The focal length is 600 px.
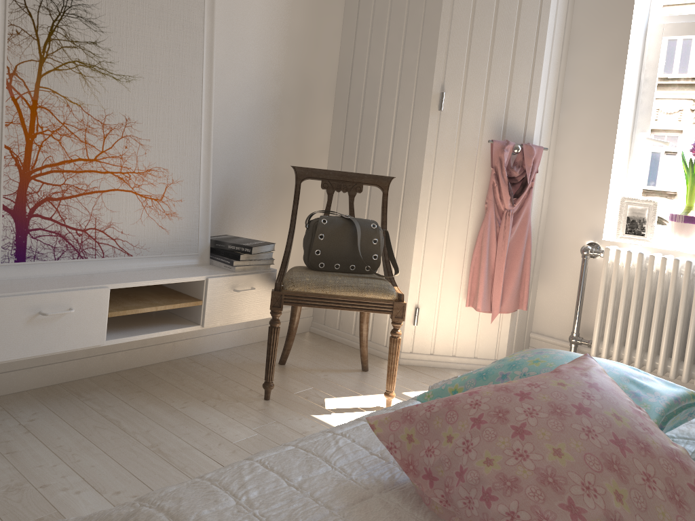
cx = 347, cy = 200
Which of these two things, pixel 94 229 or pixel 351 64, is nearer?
pixel 94 229

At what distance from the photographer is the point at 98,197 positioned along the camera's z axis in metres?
2.13

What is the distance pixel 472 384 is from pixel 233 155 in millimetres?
1942

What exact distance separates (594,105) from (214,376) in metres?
2.19

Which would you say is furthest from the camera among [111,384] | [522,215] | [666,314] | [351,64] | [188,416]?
[351,64]

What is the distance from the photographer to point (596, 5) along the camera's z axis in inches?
117

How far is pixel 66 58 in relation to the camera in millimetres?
2042

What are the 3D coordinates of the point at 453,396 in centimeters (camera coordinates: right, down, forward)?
(15, 27, 83)

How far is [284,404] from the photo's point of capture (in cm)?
226

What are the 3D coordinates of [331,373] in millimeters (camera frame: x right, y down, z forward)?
(-70, 766, 2647)

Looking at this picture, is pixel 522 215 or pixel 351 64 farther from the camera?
pixel 351 64

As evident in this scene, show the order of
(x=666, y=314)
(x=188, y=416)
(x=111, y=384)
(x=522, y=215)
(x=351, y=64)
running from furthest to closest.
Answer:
(x=351, y=64), (x=522, y=215), (x=666, y=314), (x=111, y=384), (x=188, y=416)

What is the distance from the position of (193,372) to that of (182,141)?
0.95m

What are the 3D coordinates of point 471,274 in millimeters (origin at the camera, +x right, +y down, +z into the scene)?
(584, 350, 2821)

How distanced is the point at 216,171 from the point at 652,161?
215 cm

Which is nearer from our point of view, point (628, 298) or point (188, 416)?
point (188, 416)

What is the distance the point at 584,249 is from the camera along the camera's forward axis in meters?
2.86

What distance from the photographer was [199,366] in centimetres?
255

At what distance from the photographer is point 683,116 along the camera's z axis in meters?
2.93

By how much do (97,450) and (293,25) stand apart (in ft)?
6.60

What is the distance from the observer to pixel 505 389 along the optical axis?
0.80 metres

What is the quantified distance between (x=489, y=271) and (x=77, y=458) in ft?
6.14

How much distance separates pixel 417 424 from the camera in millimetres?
813
